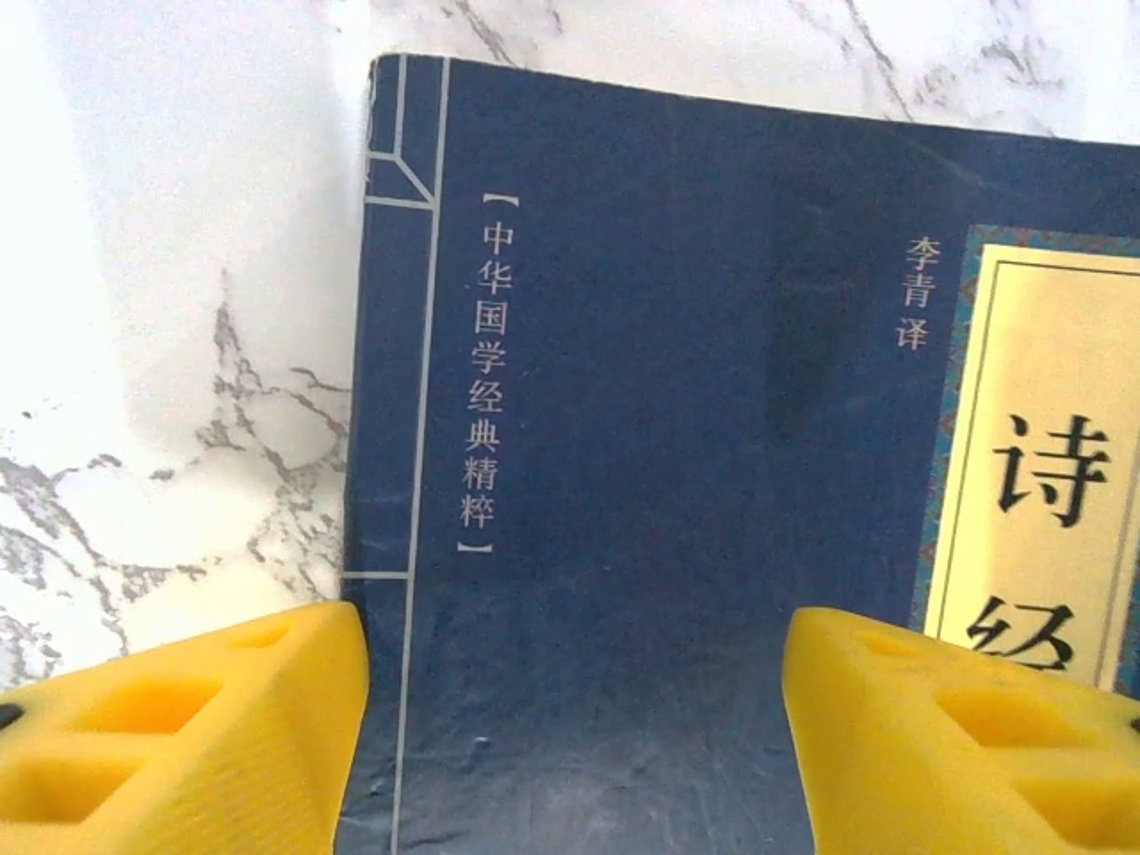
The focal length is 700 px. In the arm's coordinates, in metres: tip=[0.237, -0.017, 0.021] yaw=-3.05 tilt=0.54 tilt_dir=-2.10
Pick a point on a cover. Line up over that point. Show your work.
Cover: pixel (709, 366)
Where the gripper would land: (574, 641)
Offset right in the image ≈ 0.016 m
Offset up in the image ≈ 0.038 m
Image right, in the arm's axes = (cos(yaw), sin(yaw)) = (cos(-3.05), sin(-3.05)) = (-0.996, -0.091)
Image up, in the arm's axes = (-sin(yaw), cos(yaw)) = (0.091, -0.996)
Move = offset right × image right + offset up × image up = 0.016 × (-0.996, -0.091) + 0.038 × (0.091, -0.996) = (-0.012, -0.039) m
Goal = tip + move = (0.237, -0.017) + (-0.012, -0.039) = (0.225, -0.056) m
Length of the move = √((-0.012)² + (-0.039)²) = 0.041 m
Lined up before the move (within 0.02 m)? 0.041 ≥ 0.02, so no
